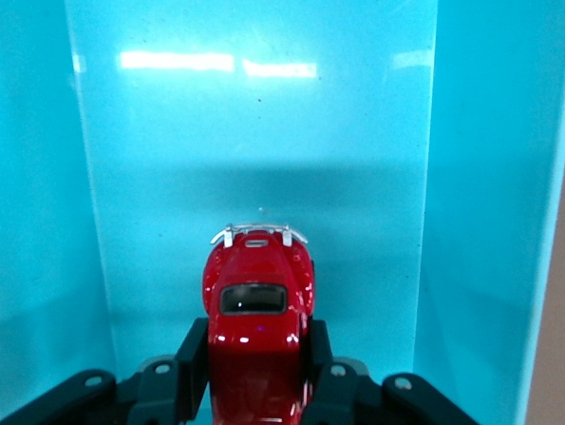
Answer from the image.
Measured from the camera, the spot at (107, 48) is 22.4 centimetres away.
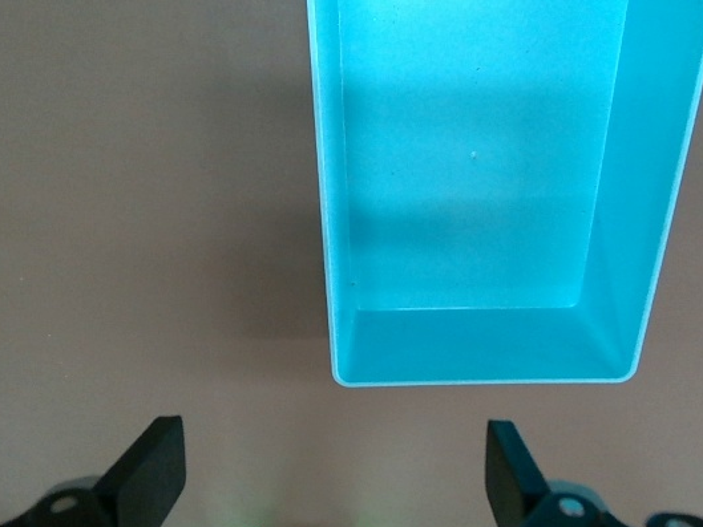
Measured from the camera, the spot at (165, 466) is 14.1 centimetres away.
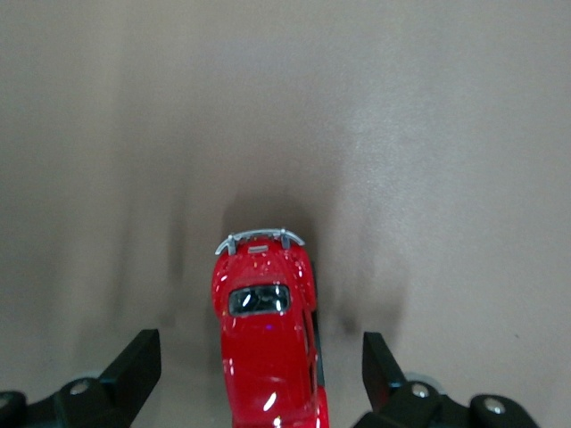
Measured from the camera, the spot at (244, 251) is 14.2 centimetres away.
